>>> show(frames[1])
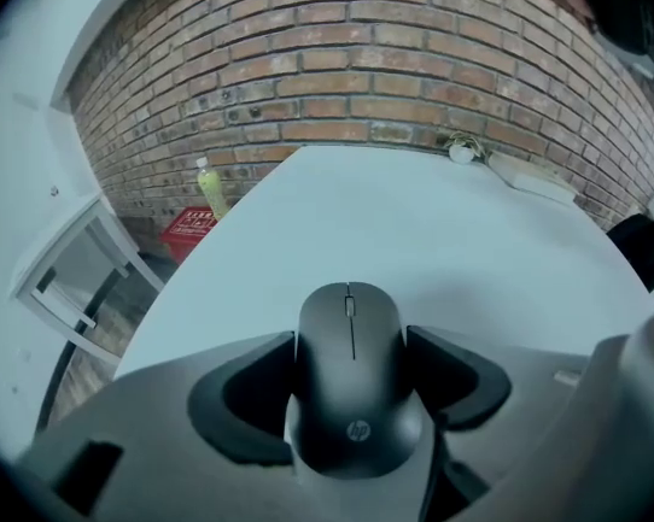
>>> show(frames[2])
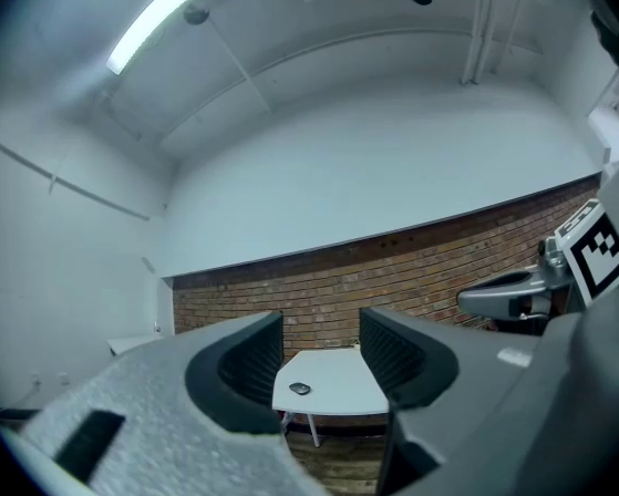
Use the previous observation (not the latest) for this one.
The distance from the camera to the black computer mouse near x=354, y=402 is 0.07 m.
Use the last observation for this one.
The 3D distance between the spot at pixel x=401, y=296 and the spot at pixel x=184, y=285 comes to 2.06 m.
